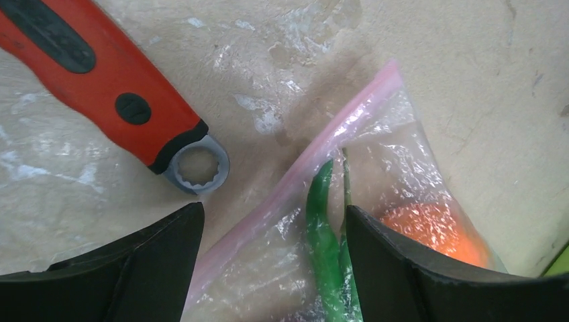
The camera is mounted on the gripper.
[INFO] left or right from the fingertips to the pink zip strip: right
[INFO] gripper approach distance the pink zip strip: 2.7 in
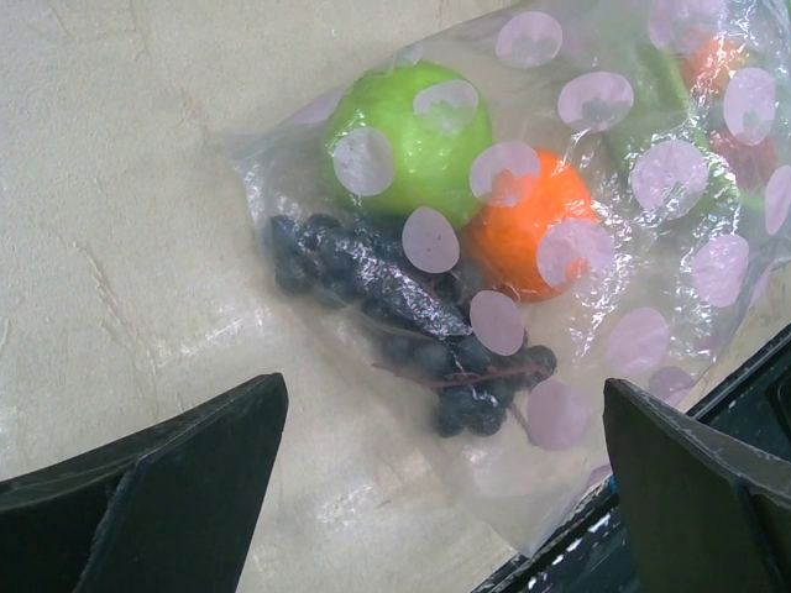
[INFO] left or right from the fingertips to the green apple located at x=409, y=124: left
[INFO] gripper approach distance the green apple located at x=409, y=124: 4.2 in
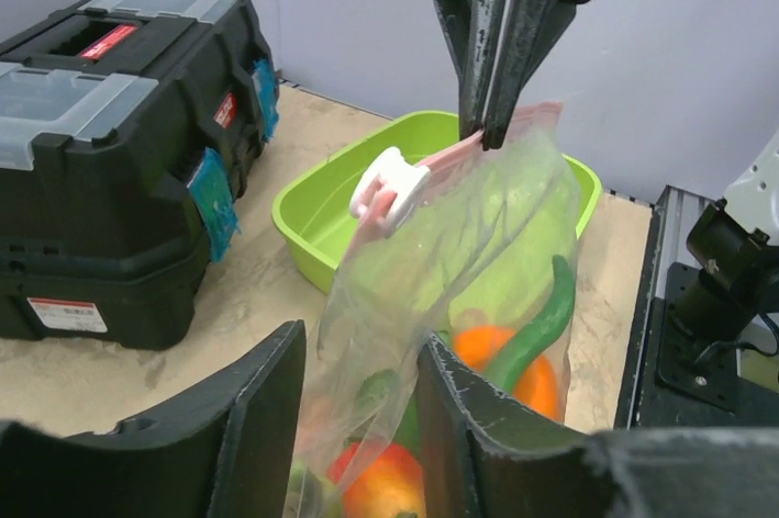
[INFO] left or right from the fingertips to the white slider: right
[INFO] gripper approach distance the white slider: 0.4 in
